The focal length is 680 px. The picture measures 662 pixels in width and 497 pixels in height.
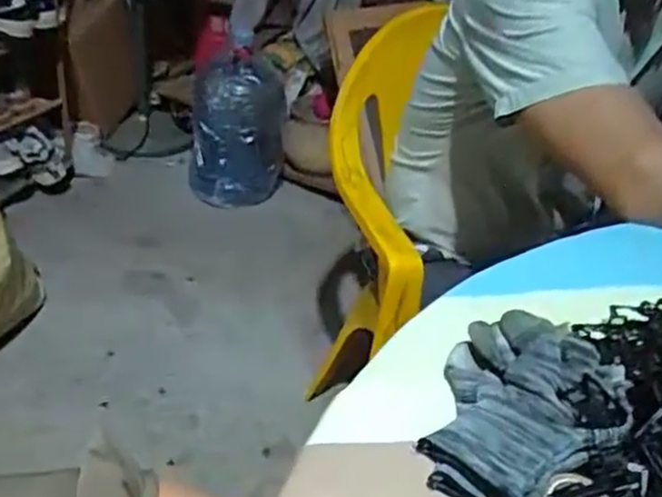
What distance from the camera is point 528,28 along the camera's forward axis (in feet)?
2.512

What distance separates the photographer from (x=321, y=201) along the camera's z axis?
2524 mm

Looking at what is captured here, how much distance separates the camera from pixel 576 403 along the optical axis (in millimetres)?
386

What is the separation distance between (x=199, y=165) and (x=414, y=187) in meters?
1.334

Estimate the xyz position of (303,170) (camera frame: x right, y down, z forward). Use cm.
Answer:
(-10.7, -28.0, 257.7)

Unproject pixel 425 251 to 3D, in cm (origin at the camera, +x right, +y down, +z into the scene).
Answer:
(14.9, 0.8, 109.9)

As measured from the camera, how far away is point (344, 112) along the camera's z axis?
127.4 centimetres

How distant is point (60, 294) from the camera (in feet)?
6.438

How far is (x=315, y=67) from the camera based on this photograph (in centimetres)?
284.6

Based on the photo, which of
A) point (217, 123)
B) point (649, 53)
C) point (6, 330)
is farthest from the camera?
point (217, 123)

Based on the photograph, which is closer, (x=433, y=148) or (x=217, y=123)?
(x=433, y=148)

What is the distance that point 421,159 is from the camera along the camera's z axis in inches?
42.07

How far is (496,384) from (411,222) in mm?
702

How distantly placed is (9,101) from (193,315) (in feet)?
2.940

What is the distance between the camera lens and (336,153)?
4.384 ft

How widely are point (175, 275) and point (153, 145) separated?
3.348 feet

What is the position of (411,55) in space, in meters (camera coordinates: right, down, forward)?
(0.132, -0.315, 1.193)

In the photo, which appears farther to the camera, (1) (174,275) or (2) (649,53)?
(1) (174,275)

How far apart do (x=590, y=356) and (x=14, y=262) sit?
4.981 feet

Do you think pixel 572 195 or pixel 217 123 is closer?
pixel 572 195

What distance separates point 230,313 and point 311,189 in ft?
2.938

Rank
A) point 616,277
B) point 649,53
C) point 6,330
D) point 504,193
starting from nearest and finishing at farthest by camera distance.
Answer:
point 616,277 < point 649,53 < point 504,193 < point 6,330

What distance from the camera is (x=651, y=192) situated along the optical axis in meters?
0.669
